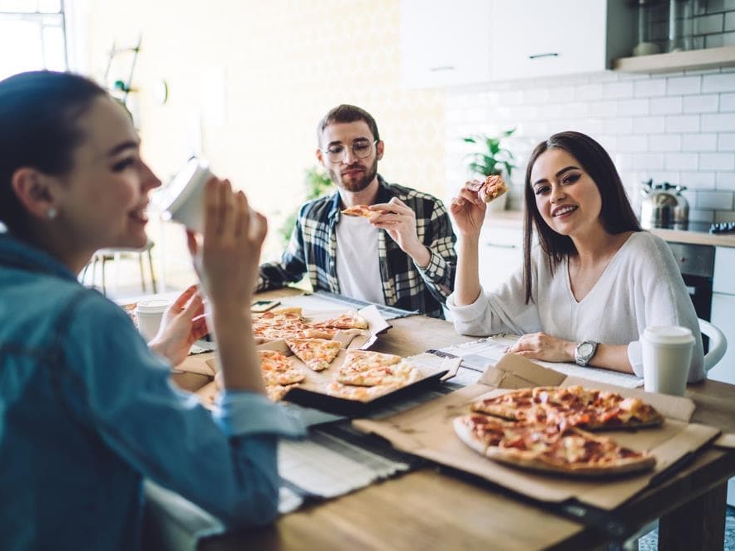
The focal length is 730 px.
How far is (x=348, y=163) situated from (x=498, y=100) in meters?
1.97

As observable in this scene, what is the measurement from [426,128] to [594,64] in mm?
1576

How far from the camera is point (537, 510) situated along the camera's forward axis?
104 cm

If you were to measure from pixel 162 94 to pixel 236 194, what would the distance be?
7.35m

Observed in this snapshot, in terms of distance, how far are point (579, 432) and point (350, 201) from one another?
183cm

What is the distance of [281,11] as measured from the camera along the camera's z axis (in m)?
6.13

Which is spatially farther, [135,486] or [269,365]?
[269,365]

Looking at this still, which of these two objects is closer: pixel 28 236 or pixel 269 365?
pixel 28 236

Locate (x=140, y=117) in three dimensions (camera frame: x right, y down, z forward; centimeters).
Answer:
(-274, -190, 880)

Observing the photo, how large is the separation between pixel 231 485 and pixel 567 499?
0.47 m

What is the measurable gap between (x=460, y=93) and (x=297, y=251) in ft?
7.12

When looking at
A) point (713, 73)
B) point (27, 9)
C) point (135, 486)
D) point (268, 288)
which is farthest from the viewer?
point (27, 9)

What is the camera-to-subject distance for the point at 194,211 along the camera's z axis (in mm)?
1154

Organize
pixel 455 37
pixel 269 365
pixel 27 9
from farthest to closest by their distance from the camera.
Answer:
pixel 27 9 > pixel 455 37 > pixel 269 365

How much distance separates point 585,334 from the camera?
79.7 inches

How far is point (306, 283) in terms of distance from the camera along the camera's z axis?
18.2ft

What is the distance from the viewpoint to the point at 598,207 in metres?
2.07

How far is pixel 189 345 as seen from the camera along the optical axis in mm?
1637

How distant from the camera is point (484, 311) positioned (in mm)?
2067

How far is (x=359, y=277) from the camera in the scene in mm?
2903

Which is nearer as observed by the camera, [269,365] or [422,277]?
[269,365]

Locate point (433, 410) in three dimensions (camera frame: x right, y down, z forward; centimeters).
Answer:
(13, 26, 140)

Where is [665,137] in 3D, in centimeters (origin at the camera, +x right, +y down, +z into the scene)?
(153, -71, 372)
